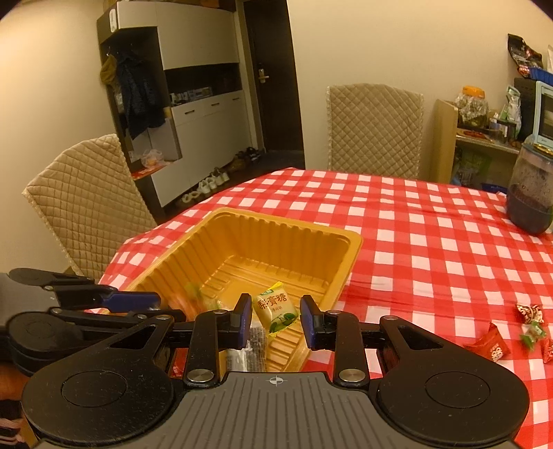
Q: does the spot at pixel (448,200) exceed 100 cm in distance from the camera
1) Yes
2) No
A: 2) No
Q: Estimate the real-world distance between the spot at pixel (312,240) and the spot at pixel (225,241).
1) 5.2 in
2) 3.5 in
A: 1) 5.2 in
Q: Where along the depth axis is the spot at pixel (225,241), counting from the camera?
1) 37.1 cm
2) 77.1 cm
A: 1) 37.1 cm
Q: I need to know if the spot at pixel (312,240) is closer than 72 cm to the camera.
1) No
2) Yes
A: 2) Yes
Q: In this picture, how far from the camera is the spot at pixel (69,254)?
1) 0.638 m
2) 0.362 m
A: 1) 0.638 m
